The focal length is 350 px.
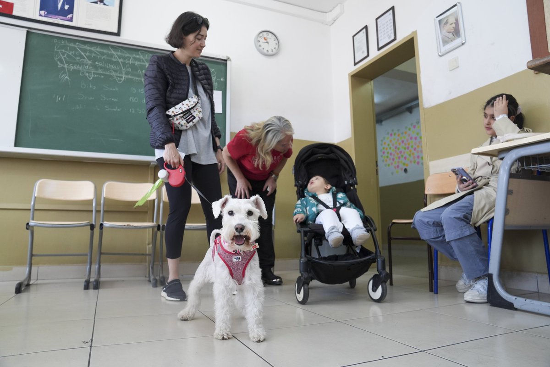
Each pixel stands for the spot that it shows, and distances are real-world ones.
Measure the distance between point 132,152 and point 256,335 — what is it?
274 cm

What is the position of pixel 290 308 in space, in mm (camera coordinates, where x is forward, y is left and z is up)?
(2031, -90, -737)

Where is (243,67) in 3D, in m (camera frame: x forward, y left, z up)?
(4.23, 0.39, 1.42)

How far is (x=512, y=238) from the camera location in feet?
8.43

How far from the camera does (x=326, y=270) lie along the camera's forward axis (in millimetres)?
2148

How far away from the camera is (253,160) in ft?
8.50

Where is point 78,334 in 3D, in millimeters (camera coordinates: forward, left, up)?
(1521, 865, -665)

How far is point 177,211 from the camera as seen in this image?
2.13 meters

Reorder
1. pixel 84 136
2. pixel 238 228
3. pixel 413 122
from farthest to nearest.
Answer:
pixel 413 122 > pixel 84 136 > pixel 238 228

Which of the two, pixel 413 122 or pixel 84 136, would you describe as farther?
pixel 413 122

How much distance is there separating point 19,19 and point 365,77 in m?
3.75

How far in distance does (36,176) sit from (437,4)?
4.13 meters

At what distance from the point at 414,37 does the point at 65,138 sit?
11.7ft

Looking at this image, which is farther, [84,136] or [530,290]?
[84,136]

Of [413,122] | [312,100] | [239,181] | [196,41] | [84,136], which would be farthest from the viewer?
[413,122]

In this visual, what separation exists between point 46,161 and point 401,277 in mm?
3635

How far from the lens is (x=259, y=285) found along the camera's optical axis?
1.55m

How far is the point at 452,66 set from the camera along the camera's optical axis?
3000mm

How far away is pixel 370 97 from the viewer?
436cm

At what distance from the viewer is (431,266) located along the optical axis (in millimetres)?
2547

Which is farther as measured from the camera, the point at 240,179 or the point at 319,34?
the point at 319,34

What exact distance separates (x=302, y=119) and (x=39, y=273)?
10.9 feet

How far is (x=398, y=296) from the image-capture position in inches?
93.0
